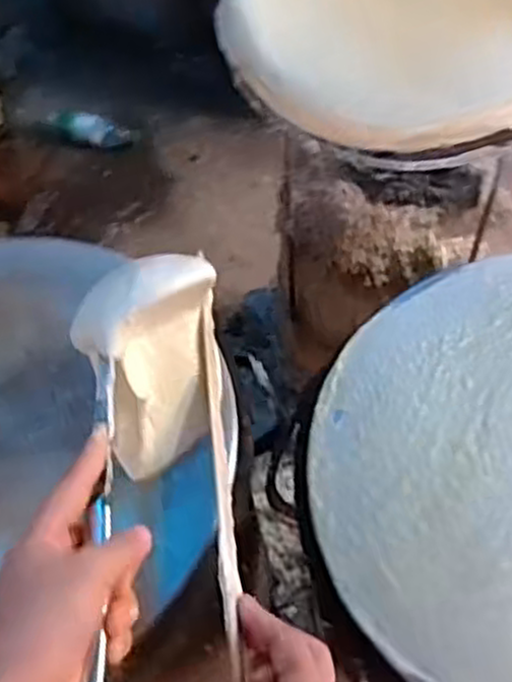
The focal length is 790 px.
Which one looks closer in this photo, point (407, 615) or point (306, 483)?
point (407, 615)

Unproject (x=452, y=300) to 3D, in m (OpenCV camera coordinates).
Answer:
(0.160, -0.033, 0.643)

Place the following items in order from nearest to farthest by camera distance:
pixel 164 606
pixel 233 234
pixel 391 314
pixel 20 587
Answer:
1. pixel 20 587
2. pixel 164 606
3. pixel 391 314
4. pixel 233 234

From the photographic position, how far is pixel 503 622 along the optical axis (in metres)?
0.52

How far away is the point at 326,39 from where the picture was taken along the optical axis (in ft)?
2.55

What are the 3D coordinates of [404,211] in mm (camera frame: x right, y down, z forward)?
(178, -155, 942)

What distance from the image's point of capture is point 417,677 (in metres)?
0.51

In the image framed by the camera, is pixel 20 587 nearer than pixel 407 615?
Yes

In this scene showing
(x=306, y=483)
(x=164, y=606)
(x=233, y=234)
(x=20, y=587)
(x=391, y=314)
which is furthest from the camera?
(x=233, y=234)

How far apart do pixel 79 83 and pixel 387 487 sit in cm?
166.7

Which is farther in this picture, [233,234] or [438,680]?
[233,234]

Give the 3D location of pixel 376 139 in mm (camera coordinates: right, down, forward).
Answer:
(109, -183, 715)

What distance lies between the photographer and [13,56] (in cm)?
197.7

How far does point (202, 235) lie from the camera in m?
1.81

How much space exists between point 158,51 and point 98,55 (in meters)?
0.16

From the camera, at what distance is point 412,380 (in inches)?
23.93

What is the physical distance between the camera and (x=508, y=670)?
1.651ft

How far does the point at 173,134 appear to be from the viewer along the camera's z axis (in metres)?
1.86

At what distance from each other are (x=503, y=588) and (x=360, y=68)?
47.5 centimetres

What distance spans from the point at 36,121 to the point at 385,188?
4.150ft

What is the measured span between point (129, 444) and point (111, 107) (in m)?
1.55

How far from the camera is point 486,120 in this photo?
0.72 meters

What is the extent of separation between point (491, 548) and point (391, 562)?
0.223 ft
